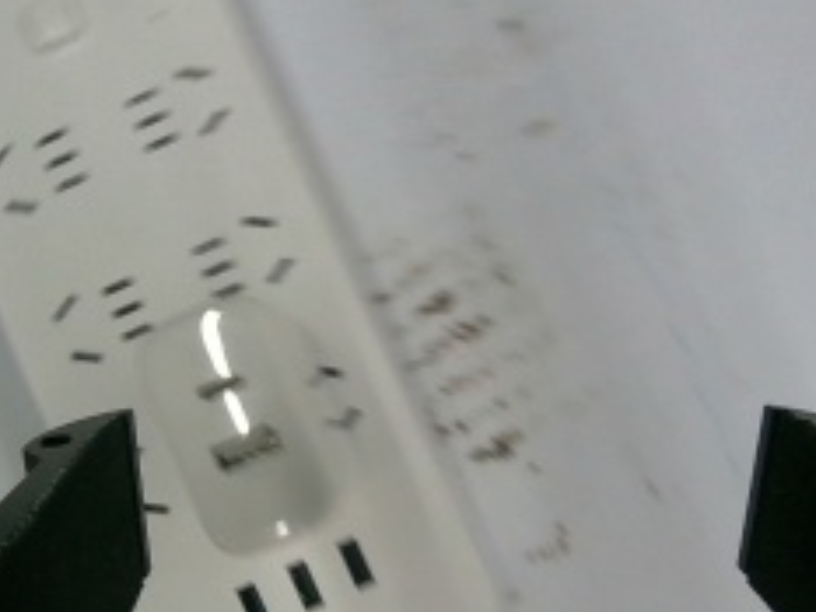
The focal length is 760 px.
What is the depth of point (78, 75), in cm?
19.4
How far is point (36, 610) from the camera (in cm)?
7.3
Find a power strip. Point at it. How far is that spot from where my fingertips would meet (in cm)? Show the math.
Where the fingertips would meet: pixel (423, 449), depth: about 11.2 cm
Power strip: pixel (138, 204), depth: about 19.4 cm
Ahead = object depth - fingertip depth = 19.4 - 11.2 = 8.2 cm
Right of the fingertips: about -6.6 cm
Down from the fingertips: about -5.8 cm
Distance = sqrt(ahead^2 + right^2 + down^2) = sqrt(8.2^2 + (-6.6)^2 + (-5.8)^2) = 12.0 cm
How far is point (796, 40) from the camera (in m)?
0.23
